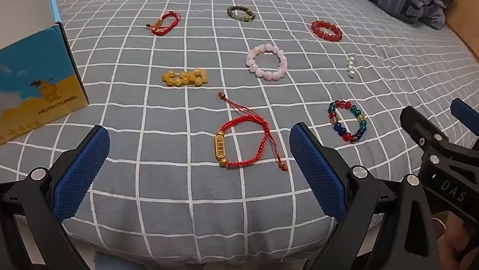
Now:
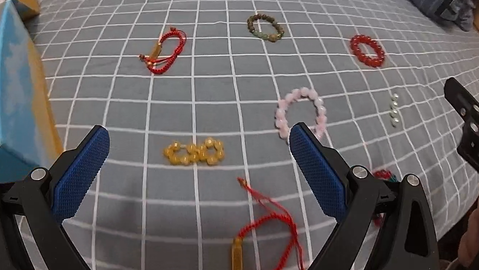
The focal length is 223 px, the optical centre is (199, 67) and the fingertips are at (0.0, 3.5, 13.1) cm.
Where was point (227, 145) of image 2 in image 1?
[210, 74]
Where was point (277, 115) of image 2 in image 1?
[247, 58]
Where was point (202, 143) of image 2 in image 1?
[191, 73]
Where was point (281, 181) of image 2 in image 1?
[253, 98]
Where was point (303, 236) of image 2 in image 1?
[275, 134]
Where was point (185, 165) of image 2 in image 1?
[178, 86]
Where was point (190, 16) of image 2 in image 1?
[184, 6]
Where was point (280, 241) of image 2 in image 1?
[256, 136]
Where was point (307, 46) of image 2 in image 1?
[274, 25]
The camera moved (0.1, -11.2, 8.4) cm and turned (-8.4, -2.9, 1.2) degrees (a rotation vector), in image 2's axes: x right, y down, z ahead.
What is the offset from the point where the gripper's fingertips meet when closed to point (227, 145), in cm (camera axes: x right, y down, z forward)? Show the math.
Same point in image 1: (210, 74)
Lens distortion: small
Corrected for the turn = (210, 74) rotated by (8.4, 2.9, -1.2) degrees = (221, 41)
Parallax in y = 41 - 145 = -104 px
Pixels from centre = 41 - 67 = -26 px
Depth = (focal length * move down - pixels from centre * move ahead) / parallax = (223 * (-11.2) - (-26) * 8.4) / (-104) = (-2497.6 - (-218.4)) / (-104) = -2279.2 / (-104) = 21.9 cm
Right of the camera ~ 2.9 cm
Down from the camera ~ 8.1 cm
Offset = (right, down, depth) - fingertips = (2.9, 8.1, 21.9) - (0.0, 3.5, 13.1) = (2.9, 4.6, 8.8) cm
Between the fingers? no
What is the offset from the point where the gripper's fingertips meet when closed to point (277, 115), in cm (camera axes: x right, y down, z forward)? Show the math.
Same point in image 1: (247, 58)
Lens distortion: small
Corrected for the turn = (247, 58) rotated by (8.4, 2.9, -1.2) degrees = (259, 23)
Parallax in y = 23 - 115 = -92 px
Pixels from centre = 23 - 67 = -44 px
Depth = (focal length * move down - pixels from centre * move ahead) / parallax = (223 * (-11.2) - (-44) * 8.4) / (-92) = (-2497.6 - (-369.6)) / (-92) = -2128 / (-92) = 23.1 cm
Right of the camera ~ 8.6 cm
Down from the camera ~ 5.3 cm
Offset = (right, down, depth) - fingertips = (8.6, 5.3, 23.1) - (0.0, 3.5, 13.1) = (8.6, 1.8, 10.0) cm
Between the fingers? no
